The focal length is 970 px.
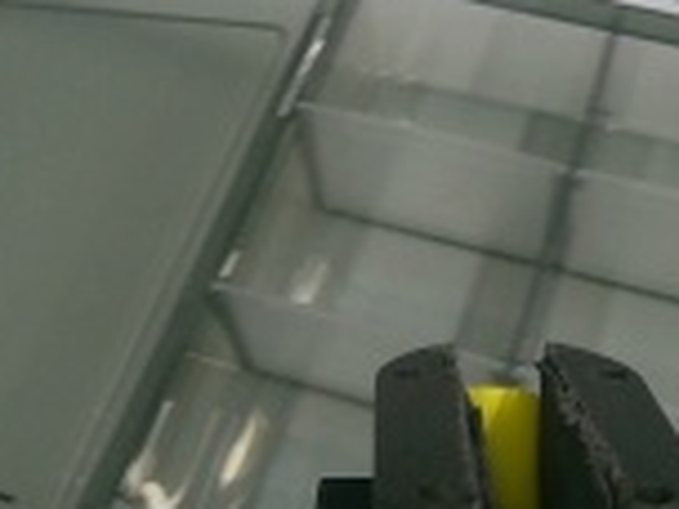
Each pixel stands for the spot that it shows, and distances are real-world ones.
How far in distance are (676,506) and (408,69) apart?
0.214 m

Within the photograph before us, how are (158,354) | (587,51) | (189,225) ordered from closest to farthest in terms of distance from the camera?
1. (158,354)
2. (587,51)
3. (189,225)

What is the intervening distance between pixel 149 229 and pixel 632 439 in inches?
7.74

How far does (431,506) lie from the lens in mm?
73

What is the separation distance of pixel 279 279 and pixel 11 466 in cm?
7.8

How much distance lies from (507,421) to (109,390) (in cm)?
15.7

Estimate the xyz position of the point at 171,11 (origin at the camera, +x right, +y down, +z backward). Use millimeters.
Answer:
(-45, -66, -282)

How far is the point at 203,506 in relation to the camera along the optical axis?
221 millimetres

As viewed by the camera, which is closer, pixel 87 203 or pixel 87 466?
pixel 87 466

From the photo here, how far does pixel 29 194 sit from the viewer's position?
27.1 cm

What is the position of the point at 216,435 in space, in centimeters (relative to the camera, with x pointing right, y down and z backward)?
(-2.9, 4.3, -22.8)

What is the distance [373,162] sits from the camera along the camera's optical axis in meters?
0.234

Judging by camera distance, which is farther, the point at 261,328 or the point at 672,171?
the point at 672,171

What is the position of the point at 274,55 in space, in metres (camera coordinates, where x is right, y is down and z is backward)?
(-0.017, -0.052, -0.271)

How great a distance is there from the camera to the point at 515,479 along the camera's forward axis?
3.81 inches

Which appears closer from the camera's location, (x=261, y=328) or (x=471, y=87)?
(x=261, y=328)

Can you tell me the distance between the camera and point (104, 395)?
236 mm

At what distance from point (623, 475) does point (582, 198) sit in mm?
146

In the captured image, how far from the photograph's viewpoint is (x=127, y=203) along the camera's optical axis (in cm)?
26.6

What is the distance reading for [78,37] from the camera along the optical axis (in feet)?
0.968

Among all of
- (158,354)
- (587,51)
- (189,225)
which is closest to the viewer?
(158,354)

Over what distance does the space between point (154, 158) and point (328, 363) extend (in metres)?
0.087

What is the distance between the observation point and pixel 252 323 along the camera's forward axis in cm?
21.2
